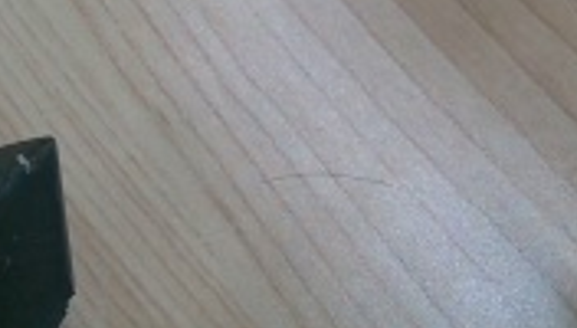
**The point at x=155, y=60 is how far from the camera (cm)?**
about 14.5 centimetres

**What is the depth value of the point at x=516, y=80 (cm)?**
about 14.0 centimetres

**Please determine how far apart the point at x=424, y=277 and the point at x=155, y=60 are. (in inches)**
about 2.7 inches

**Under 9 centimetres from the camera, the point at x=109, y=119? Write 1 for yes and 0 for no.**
0

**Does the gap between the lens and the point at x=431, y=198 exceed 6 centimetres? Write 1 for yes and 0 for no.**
1

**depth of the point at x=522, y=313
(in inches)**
about 4.9 inches

